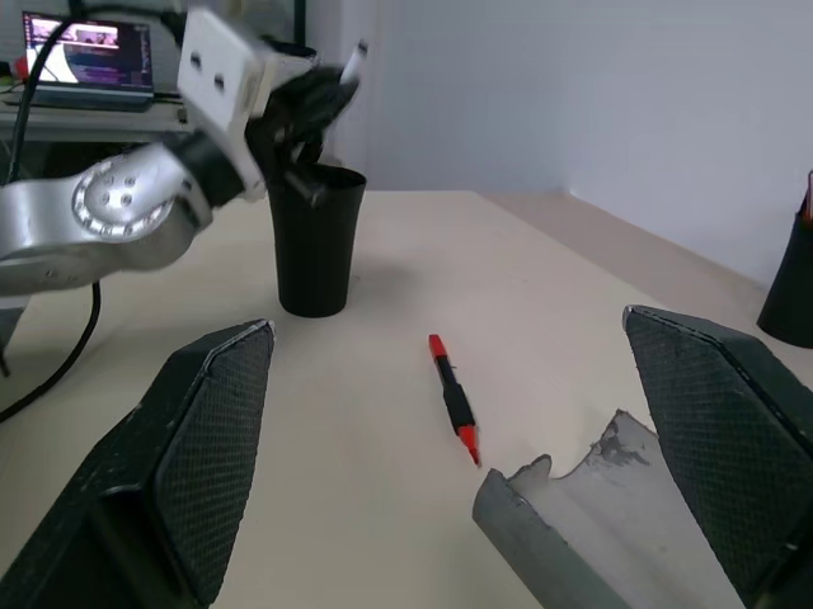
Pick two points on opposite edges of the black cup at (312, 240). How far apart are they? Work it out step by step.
Real span ≈ 6.3 cm
Edge pixels: (274, 234), (352, 247)
Apparent span = √((352 − 274)² + (247 − 234)²) = 79 px
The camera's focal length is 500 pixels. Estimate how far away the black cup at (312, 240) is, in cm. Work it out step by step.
Distance from the camera = focal length × real span / apparent span = 500 × 6.3 / 79 = 39.9 cm
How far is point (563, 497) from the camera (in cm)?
29.0
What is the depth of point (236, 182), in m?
0.311
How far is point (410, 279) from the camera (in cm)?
51.6
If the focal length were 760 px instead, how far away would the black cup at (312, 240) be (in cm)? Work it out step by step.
Distance from the camera = focal length × real span / apparent span = 760 × 6.3 / 79 = 60.6 cm
